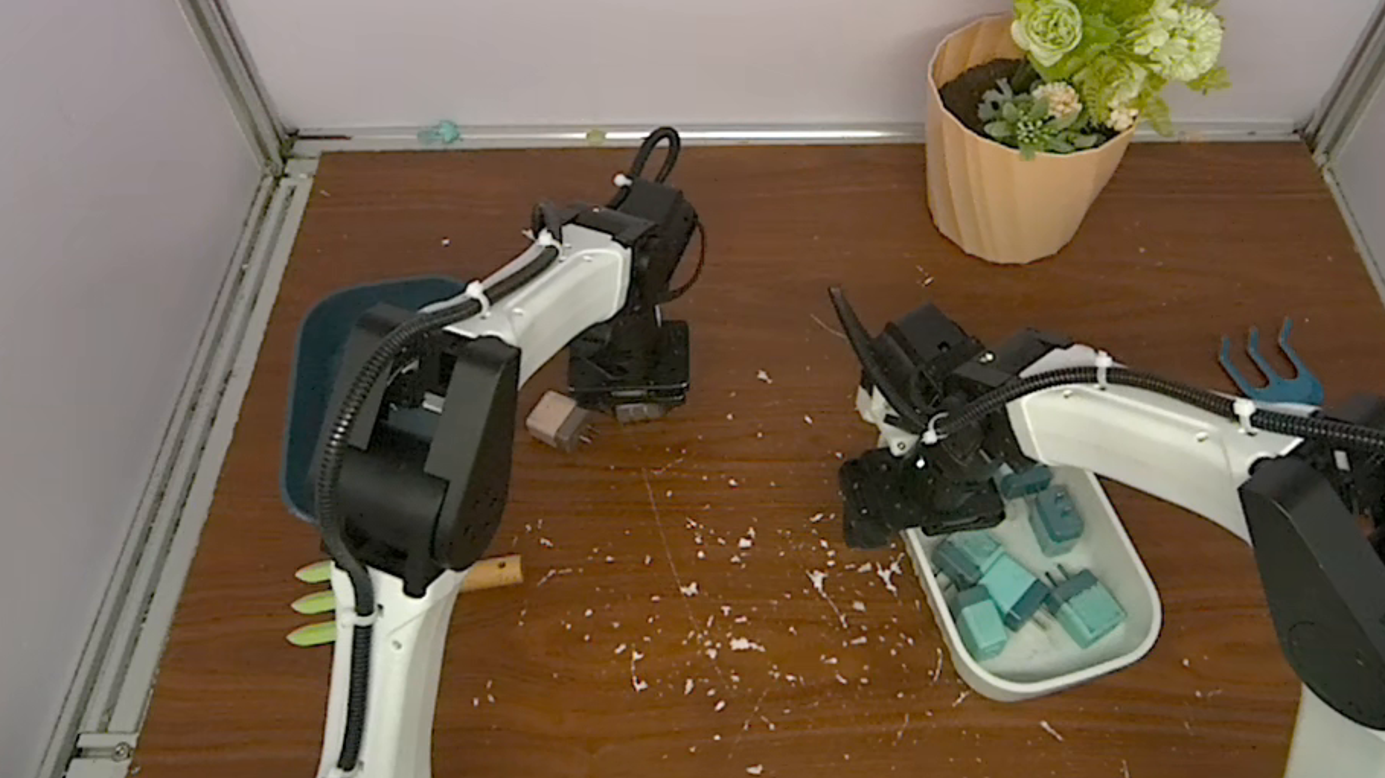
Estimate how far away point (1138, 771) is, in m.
0.815
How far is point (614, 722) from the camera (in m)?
0.846
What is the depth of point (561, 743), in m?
0.834
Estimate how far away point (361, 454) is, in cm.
59.1
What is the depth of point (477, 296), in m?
0.624
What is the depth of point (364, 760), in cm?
62.4
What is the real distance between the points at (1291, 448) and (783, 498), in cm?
51.4
